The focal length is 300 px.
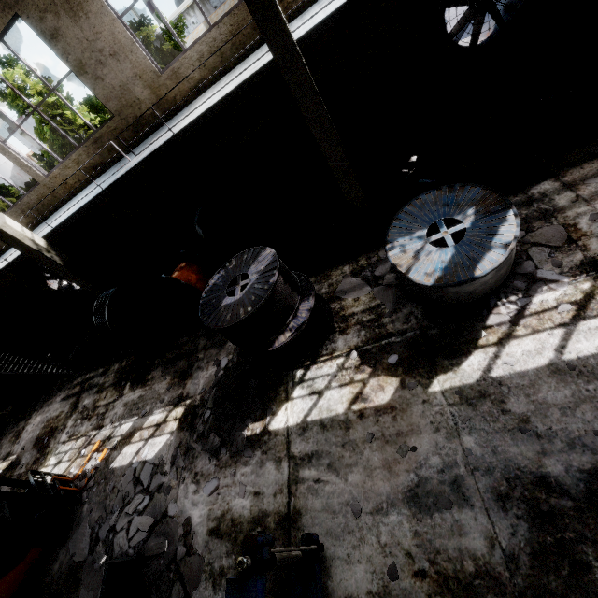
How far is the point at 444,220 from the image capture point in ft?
17.7

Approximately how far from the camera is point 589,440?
3.62m

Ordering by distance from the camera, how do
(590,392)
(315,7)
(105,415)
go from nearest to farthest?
1. (590,392)
2. (315,7)
3. (105,415)

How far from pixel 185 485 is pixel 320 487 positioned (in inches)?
125

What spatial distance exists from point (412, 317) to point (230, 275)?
3.92 meters

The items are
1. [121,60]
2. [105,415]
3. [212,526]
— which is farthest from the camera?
[105,415]

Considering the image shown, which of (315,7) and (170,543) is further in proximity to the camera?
(315,7)

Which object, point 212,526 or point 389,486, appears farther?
point 212,526

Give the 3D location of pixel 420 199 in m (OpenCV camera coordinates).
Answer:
(2.32, -1.91, 5.73)

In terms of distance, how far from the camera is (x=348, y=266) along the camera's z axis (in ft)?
24.4

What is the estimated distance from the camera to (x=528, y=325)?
4660mm

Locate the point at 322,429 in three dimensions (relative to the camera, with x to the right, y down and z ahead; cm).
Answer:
(43, 236, 542)

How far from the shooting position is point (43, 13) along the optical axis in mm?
7289

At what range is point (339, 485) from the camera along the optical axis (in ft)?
15.6

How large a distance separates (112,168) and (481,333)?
37.4ft

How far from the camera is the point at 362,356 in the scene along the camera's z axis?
230 inches

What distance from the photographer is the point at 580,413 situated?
149 inches

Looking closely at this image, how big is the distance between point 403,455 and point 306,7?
10.1 meters

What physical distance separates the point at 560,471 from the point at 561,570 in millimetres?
981

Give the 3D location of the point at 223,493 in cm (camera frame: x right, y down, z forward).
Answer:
(-144, 372, 571)

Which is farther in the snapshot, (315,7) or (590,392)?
(315,7)

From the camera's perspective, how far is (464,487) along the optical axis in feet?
13.0

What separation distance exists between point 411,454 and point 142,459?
6441 mm
